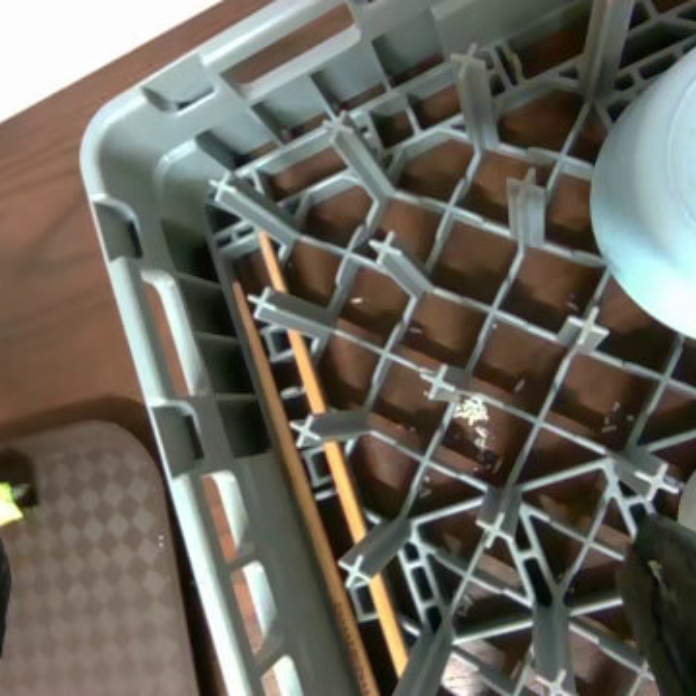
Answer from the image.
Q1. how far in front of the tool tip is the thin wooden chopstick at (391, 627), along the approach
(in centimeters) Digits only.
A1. 13.7

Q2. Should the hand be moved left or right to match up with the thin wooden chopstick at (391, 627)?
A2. right

